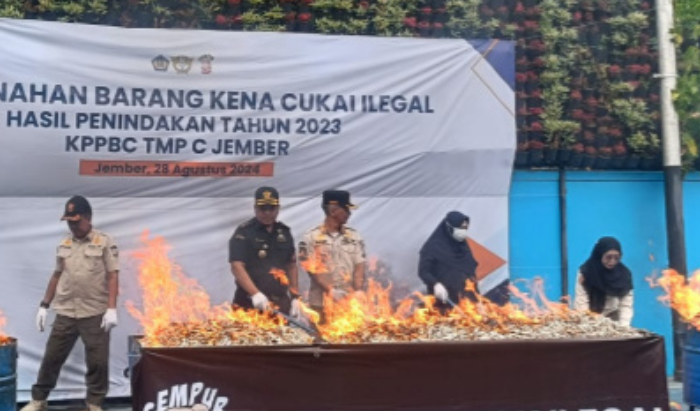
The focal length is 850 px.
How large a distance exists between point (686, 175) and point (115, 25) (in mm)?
6904

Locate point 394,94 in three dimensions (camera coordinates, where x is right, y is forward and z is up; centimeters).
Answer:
(46, 950, 121)

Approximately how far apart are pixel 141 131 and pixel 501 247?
4166 mm

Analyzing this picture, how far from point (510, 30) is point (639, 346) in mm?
5202

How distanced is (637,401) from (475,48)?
494cm

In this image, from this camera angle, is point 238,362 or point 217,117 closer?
point 238,362

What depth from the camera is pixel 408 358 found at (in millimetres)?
5482

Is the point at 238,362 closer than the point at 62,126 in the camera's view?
Yes

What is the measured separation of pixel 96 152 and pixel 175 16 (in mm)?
1798

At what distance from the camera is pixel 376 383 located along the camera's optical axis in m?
5.42

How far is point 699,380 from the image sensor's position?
6.42m

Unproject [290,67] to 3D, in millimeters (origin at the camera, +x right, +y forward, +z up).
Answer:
(-655, 9144, 1469)

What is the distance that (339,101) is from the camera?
9.28 metres

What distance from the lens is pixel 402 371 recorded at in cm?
546

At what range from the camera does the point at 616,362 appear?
598cm

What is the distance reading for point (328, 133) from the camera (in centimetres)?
922

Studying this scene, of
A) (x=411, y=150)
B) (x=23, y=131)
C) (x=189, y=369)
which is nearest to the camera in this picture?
(x=189, y=369)

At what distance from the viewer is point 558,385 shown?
580cm

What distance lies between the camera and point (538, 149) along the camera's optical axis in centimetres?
1019

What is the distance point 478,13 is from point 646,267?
3581mm

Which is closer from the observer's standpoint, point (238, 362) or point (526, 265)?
point (238, 362)

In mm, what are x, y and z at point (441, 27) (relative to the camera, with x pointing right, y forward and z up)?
(1030, 10150, 2055)

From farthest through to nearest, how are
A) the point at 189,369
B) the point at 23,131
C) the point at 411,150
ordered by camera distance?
the point at 411,150 > the point at 23,131 > the point at 189,369
